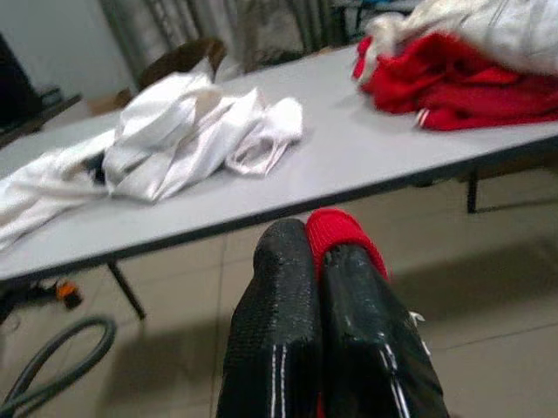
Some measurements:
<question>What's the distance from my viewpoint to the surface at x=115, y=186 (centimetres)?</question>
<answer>about 40.5 centimetres</answer>
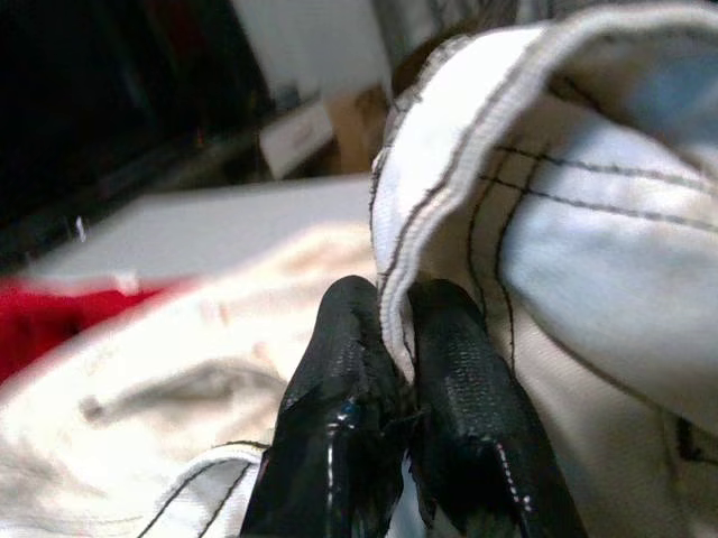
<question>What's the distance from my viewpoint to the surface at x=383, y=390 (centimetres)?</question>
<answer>about 6.1 centimetres</answer>
